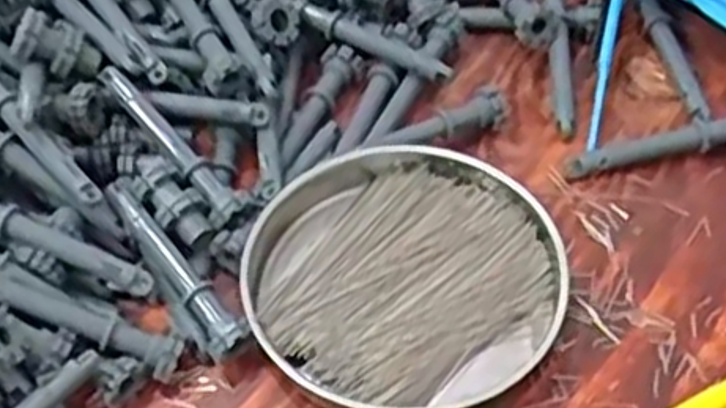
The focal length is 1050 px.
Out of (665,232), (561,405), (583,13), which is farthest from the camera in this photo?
(583,13)

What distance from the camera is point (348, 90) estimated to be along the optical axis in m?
0.532

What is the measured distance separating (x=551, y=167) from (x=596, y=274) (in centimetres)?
6.3

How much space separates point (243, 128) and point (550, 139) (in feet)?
0.482

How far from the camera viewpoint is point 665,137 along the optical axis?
49.4 cm

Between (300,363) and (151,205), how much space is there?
0.100 metres

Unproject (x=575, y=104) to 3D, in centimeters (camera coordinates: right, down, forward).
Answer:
(10.4, -4.8, 51.2)

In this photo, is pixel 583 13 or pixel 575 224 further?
pixel 583 13

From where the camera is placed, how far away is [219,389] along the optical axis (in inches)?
16.80

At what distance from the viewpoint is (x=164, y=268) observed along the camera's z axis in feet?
1.470

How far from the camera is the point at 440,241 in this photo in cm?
45.1

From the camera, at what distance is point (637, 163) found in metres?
0.493

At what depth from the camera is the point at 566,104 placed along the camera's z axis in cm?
51.2

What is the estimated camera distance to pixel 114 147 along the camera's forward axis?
1.602 ft

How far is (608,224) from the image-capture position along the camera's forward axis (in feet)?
1.553

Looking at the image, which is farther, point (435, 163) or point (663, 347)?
point (435, 163)

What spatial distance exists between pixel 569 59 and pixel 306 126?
135 mm

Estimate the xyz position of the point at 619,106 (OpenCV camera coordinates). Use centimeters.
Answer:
(12.7, -4.8, 52.1)

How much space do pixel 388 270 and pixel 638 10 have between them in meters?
0.215

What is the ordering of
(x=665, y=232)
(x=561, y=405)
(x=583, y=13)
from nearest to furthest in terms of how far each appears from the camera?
1. (x=561, y=405)
2. (x=665, y=232)
3. (x=583, y=13)

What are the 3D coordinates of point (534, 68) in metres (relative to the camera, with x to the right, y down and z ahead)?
(0.087, -0.069, 0.534)

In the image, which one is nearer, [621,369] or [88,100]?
[621,369]

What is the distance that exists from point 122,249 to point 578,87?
0.232 meters
